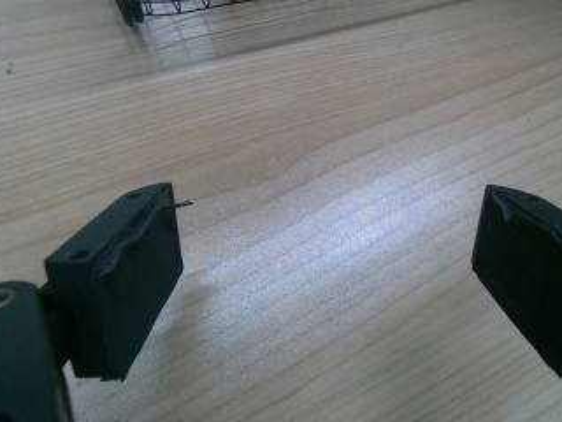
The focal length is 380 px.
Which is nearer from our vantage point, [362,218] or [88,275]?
[88,275]

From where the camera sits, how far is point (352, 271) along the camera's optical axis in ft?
0.425

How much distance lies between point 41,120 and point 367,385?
149 millimetres

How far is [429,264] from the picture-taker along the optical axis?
0.435ft

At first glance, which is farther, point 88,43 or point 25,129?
point 88,43

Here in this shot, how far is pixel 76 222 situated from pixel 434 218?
4.99 inches

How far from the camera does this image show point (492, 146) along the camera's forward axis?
0.161 metres

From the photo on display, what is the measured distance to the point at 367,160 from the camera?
151 mm

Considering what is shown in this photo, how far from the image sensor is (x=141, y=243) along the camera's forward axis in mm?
82

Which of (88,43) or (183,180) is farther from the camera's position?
(88,43)

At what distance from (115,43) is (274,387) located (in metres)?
0.155

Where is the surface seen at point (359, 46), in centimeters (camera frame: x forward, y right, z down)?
(18.2, 3.8, -8.0)

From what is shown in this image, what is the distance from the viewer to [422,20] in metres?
0.197

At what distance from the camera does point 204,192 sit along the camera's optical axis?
139 mm

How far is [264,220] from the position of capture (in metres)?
0.136

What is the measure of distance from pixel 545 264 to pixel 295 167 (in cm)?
9.1

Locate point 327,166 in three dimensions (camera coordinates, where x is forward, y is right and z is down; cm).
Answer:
(14.9, 1.8, -1.8)
